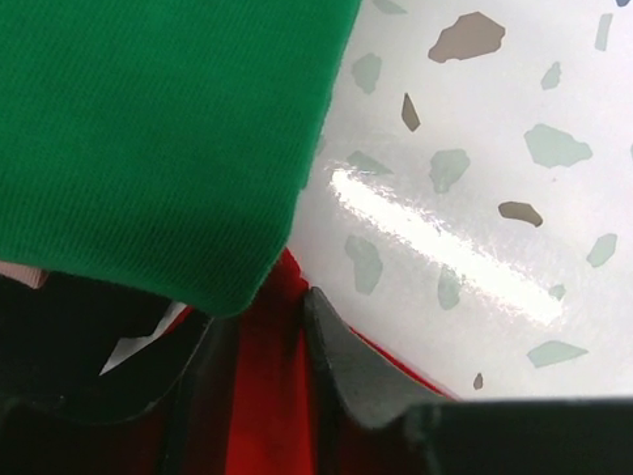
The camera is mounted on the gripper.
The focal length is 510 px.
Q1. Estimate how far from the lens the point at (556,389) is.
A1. Estimated at 164 millimeters.

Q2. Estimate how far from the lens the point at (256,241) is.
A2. Estimated at 69 millimeters.

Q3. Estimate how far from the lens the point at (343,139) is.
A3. Estimated at 148 millimeters.

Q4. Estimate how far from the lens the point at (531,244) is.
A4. Estimated at 156 millimeters.

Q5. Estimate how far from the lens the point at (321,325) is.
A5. Estimated at 111 millimeters.

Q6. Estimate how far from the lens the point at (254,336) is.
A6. Estimated at 154 millimeters.

